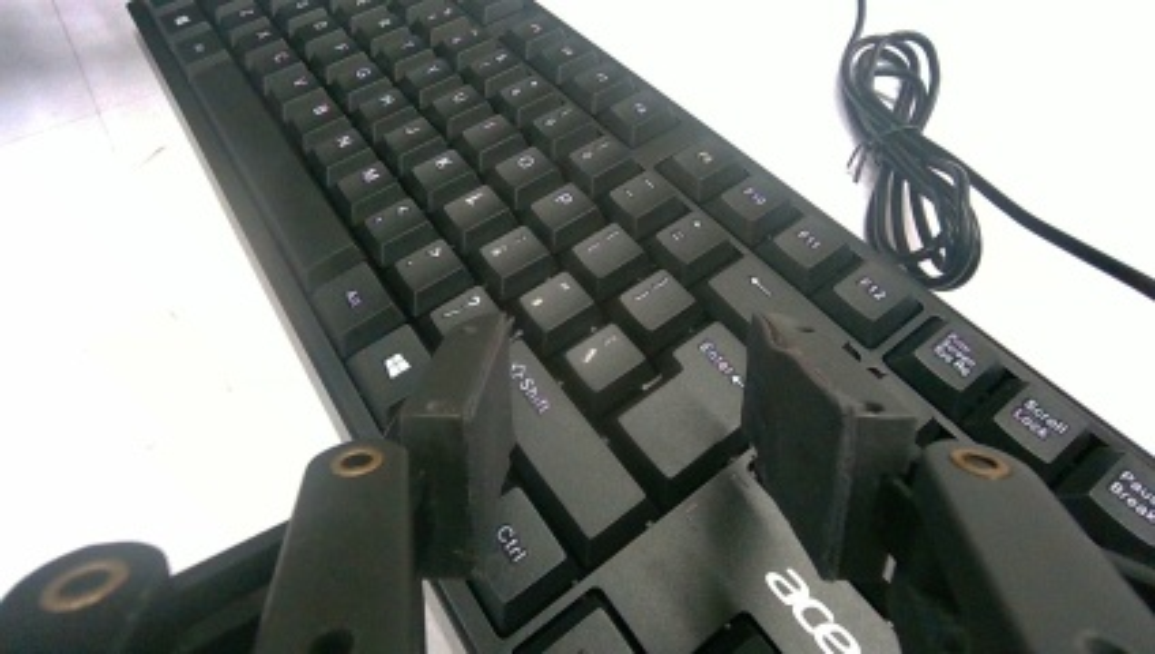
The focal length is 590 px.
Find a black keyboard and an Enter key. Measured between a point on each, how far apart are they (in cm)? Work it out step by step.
Black keyboard: pixel (464, 175), depth ≈ 16.5 cm
Enter key: pixel (676, 431), depth ≈ 12.0 cm
Difference in the image plane ≈ 8.2 cm
Depth difference = 16.5 - 12.0 = 4.5 cm
Distance = √(difference in the image plane² + depth difference²) = √(8.2² + 4.5²) = 9.4 cm
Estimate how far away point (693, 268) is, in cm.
14.3
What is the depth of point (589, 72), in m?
0.188
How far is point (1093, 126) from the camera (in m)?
0.201
